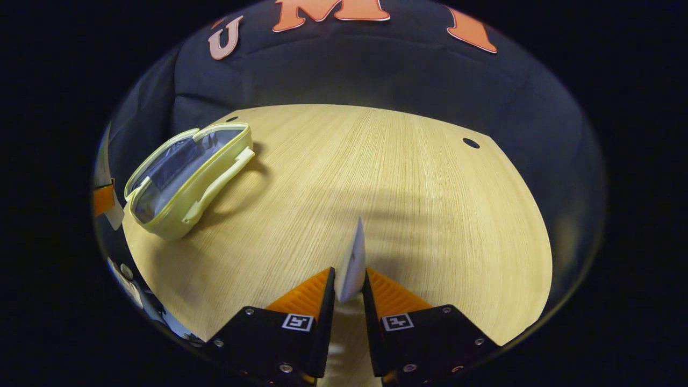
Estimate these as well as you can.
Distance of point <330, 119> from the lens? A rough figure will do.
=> around 17 inches
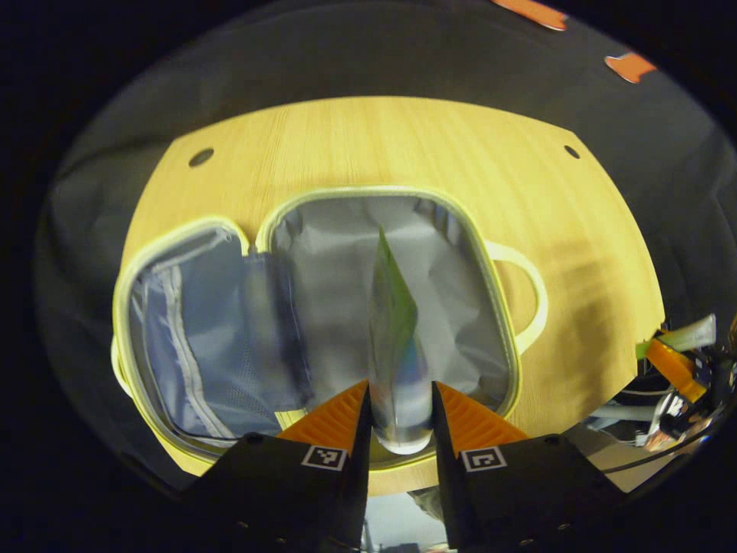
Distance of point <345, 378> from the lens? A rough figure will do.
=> around 10 inches
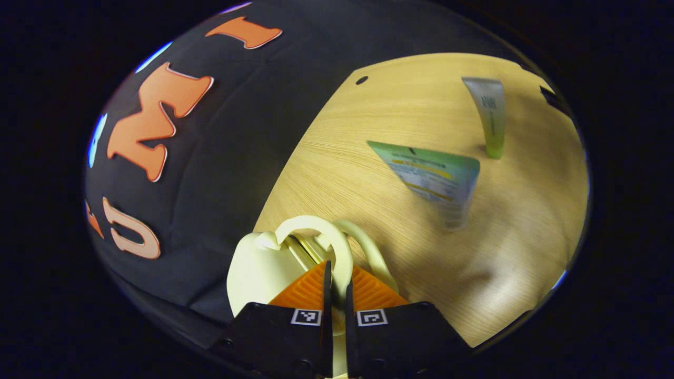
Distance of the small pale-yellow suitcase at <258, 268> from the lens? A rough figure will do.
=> around 6 inches
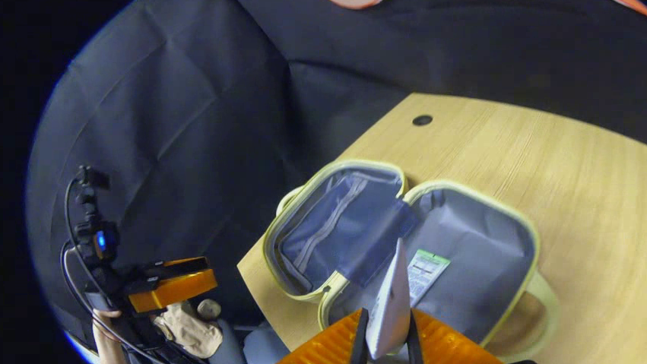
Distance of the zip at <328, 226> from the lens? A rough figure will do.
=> around 18 inches
